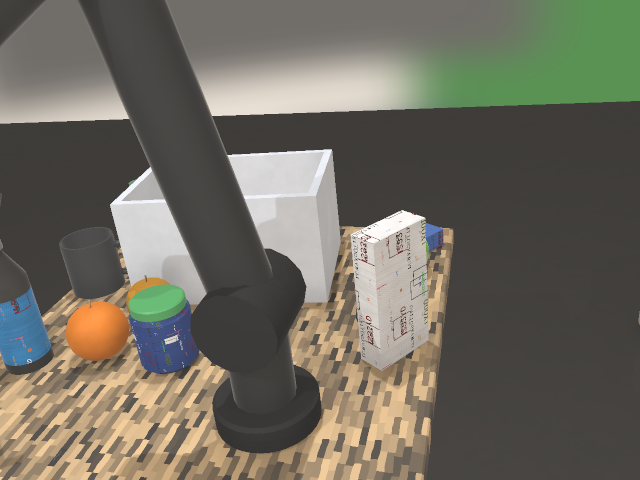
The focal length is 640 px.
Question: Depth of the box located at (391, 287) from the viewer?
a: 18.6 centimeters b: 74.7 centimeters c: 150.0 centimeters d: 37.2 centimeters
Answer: b: 74.7 centimeters

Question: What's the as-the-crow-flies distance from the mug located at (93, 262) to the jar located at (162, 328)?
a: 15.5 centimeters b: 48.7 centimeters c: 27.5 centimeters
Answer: c: 27.5 centimeters

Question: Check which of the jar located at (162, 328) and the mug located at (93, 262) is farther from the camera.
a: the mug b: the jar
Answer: a: the mug

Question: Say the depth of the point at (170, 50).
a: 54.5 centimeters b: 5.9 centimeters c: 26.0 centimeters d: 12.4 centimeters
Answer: a: 54.5 centimeters

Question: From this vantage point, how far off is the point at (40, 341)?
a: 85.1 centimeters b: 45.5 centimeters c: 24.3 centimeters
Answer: a: 85.1 centimeters

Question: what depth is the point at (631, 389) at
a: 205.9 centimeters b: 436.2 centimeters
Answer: a: 205.9 centimeters

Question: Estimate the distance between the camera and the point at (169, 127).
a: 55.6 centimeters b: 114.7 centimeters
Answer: a: 55.6 centimeters

